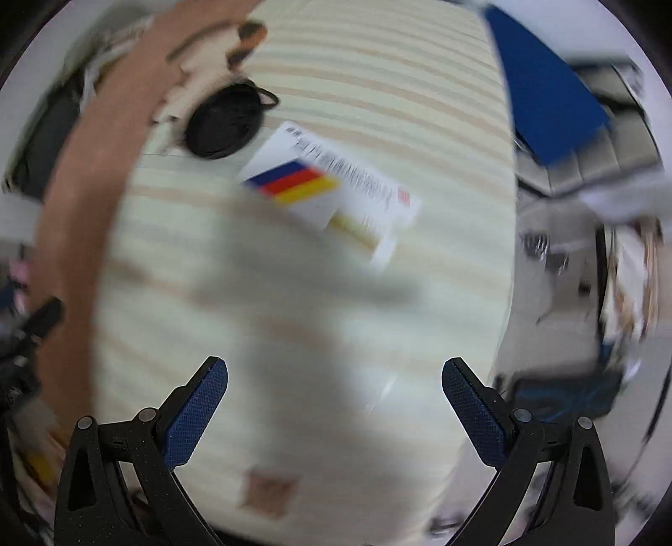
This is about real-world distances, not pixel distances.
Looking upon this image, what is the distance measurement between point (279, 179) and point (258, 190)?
0.062ft

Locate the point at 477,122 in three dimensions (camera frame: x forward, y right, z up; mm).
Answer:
(205, 154, 175)

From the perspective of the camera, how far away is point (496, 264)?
0.670 feet

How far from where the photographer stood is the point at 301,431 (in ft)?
0.650

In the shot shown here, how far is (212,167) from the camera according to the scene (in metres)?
0.200

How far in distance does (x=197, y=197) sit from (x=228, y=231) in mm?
48

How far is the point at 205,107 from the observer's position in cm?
19.8

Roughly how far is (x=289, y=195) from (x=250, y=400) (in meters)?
0.174

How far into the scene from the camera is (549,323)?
0.907 meters

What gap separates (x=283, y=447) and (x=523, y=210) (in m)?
1.025

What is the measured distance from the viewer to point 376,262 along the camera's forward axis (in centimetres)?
20.1

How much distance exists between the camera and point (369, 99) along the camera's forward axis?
203 millimetres

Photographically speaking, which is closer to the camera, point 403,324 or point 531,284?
point 403,324

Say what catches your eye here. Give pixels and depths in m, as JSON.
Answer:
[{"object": "small brown scrap", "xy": [268, 489], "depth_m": 0.196}]

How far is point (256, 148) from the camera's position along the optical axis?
0.201 meters

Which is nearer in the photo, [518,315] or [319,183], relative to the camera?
[319,183]

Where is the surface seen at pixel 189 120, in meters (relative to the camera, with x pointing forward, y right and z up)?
(0.198, -0.150, 0.173)

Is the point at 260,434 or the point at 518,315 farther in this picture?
the point at 518,315
